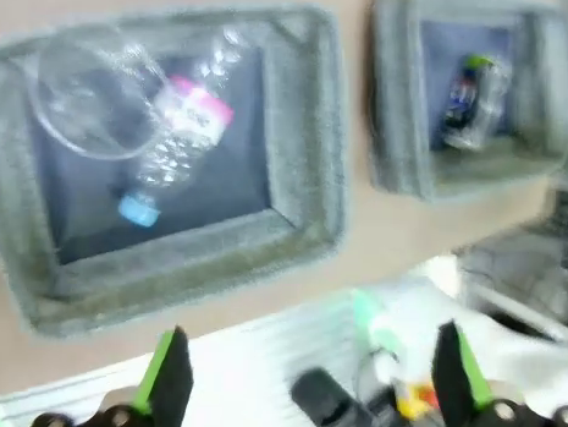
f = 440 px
the point at [105, 184] camera distance (metres) = 0.354
more remote of the point at [138, 143] and the point at [558, 389] = point at [558, 389]
point-to-point distance the point at [381, 103]–the point at [17, 17] (metres) = 0.347
depth reading for the point at [17, 17] (metres) = 0.286
the point at [271, 86] distance from the point at [138, 143] (metres) = 0.130
